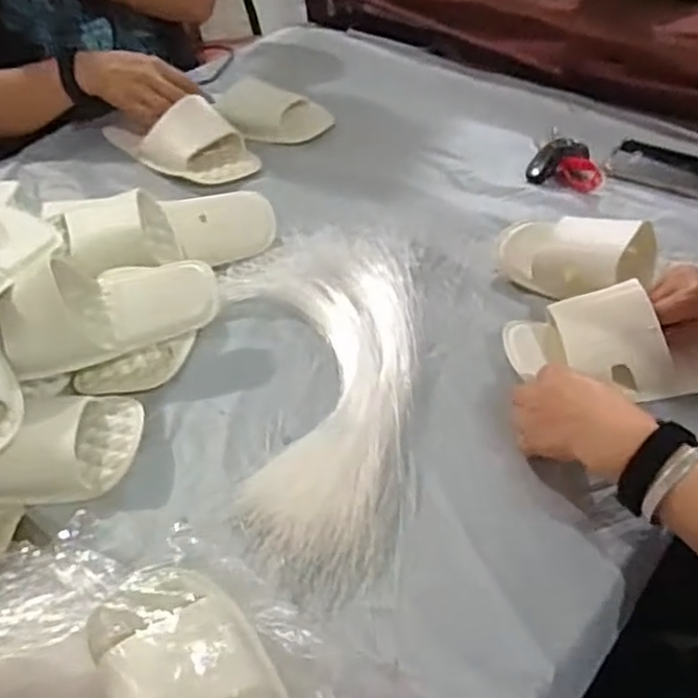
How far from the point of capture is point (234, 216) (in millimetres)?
830

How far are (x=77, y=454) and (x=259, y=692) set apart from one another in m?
0.287

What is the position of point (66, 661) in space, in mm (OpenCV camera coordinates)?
(-195, 219, 489)

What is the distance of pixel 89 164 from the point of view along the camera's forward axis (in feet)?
3.252

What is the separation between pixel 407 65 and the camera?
3.629 feet

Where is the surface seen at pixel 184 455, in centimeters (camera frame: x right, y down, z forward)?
(-14.5, 10.0, 64.8)

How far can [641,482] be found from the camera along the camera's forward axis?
0.487 metres

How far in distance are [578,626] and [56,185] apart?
812 millimetres

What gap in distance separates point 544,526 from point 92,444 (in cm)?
40.1

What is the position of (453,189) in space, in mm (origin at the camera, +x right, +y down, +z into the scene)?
(132, -189, 898)

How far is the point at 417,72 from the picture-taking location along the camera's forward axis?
1078 mm

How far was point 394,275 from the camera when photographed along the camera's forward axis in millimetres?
771

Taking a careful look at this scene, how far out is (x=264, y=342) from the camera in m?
0.737

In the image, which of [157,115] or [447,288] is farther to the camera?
[157,115]

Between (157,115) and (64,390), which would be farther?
(157,115)

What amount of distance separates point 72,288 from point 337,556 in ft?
1.183

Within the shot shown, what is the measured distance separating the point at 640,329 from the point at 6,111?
2.809 feet

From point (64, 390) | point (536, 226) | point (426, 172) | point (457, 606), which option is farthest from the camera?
point (426, 172)

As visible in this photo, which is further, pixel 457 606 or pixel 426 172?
pixel 426 172

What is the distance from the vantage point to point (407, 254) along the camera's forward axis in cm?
79.8

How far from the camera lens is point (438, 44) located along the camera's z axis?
1114mm

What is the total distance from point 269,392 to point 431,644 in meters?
0.290

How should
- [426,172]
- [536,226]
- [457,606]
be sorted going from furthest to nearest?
[426,172] > [536,226] > [457,606]
